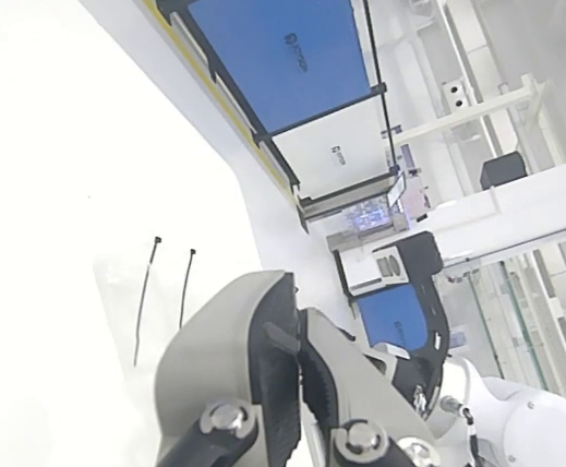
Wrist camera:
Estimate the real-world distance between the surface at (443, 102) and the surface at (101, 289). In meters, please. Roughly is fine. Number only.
4.34
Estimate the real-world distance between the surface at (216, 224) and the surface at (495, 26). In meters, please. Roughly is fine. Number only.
4.72
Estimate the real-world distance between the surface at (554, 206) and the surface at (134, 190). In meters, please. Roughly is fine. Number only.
2.53
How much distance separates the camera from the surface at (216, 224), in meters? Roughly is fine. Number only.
0.66
